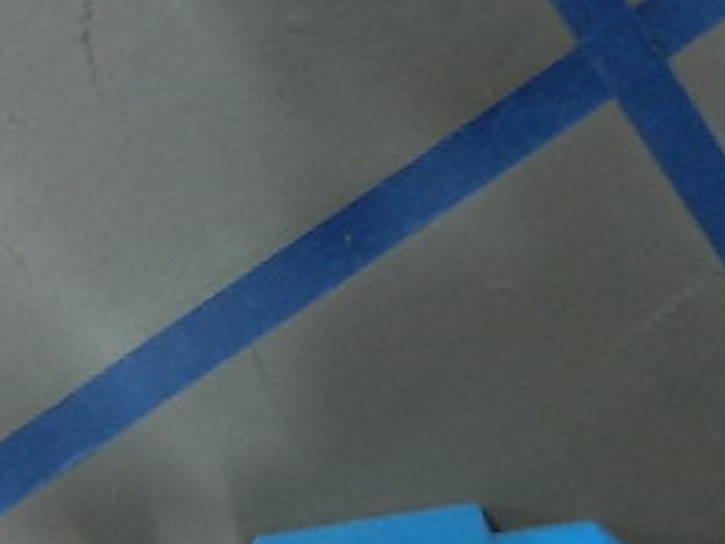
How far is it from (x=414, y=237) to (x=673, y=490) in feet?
0.194

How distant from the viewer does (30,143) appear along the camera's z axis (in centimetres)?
17.4

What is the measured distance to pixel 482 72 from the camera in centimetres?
17.1

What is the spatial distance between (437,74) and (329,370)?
0.051 meters

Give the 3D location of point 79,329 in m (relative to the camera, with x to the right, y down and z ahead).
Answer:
(-0.046, 0.009, 0.175)

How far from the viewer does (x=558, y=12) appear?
170 mm

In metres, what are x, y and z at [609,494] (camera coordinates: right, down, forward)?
(0.040, 0.036, 0.172)

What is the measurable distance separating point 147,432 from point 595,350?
0.074 m

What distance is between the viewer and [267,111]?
173mm

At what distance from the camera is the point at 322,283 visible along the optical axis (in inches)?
6.82

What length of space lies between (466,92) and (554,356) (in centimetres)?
4.5

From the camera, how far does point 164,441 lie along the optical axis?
175mm

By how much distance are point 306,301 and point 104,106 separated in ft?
0.148

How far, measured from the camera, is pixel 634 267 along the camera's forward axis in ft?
0.561

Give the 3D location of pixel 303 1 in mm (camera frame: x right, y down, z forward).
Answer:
(-9, -43, 172)

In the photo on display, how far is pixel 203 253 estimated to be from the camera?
0.570 feet

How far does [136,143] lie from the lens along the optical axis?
0.570 feet
